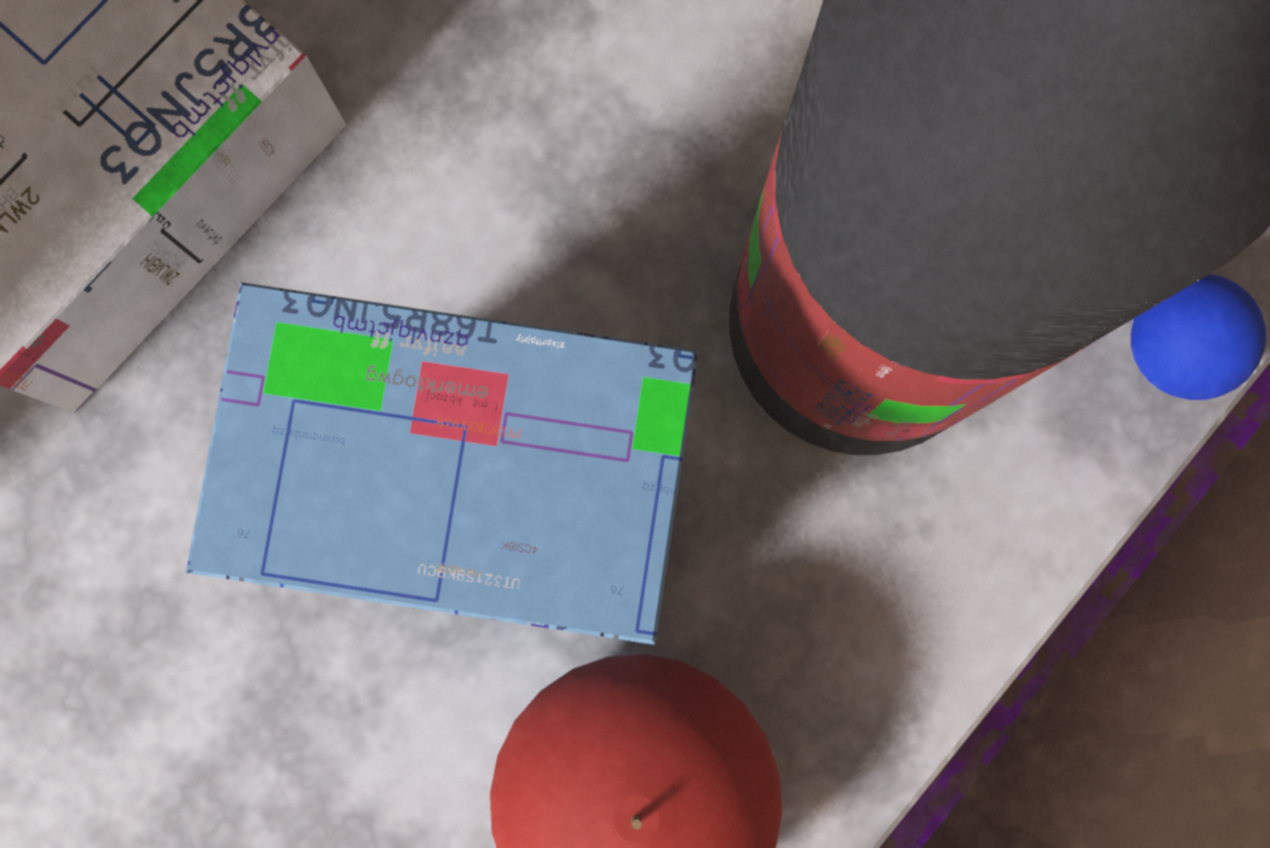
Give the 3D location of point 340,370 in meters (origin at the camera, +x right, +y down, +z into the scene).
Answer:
(-0.062, -0.011, 0.312)

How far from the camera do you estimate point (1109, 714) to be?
1.114 metres

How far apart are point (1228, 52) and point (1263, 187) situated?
1.58 inches

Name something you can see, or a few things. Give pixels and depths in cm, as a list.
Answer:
- box (444, 463): 31.0 cm

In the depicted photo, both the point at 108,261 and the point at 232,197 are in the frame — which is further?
the point at 232,197

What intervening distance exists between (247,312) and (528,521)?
74 millimetres

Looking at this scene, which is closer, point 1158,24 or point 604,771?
point 1158,24

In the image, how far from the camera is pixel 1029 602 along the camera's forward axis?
474 millimetres

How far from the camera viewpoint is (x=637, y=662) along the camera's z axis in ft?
1.378

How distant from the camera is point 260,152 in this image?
1.486ft

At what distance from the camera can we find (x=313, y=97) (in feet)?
1.495

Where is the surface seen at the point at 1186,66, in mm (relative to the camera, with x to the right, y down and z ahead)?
(77, -50, 206)

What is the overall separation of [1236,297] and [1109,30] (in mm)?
271

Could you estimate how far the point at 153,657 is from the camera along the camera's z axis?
47.0 centimetres

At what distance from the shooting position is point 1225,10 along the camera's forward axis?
0.198 meters

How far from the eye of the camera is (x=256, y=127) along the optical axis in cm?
43.9

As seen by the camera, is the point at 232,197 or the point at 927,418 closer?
the point at 927,418

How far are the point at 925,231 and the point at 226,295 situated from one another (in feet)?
0.986
